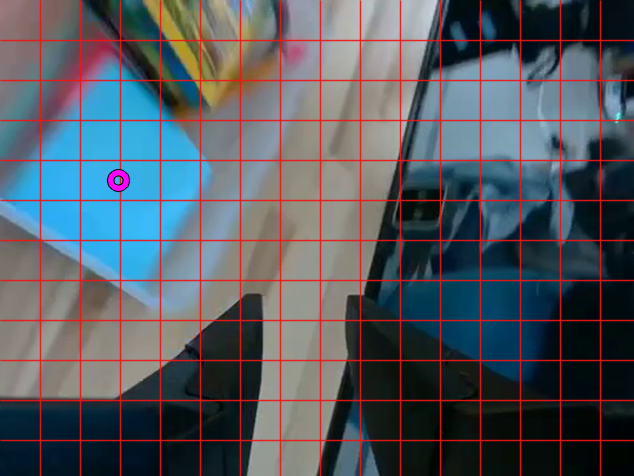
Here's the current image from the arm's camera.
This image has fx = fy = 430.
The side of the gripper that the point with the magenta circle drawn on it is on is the left.
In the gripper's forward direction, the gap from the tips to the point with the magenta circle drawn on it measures 10.7 centimeters.
